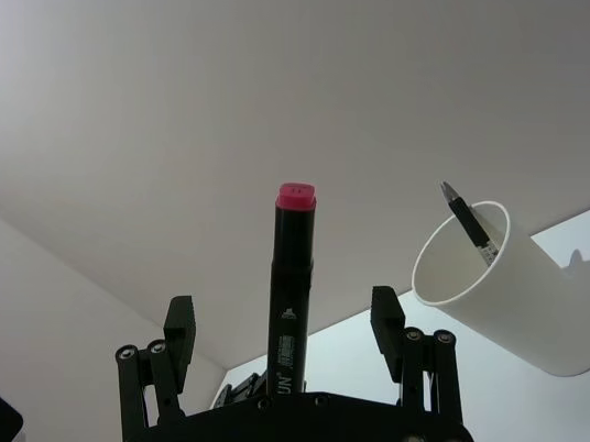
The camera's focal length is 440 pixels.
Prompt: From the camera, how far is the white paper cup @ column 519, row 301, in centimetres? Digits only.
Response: 27.2

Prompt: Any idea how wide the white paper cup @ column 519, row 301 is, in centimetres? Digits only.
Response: 6.8

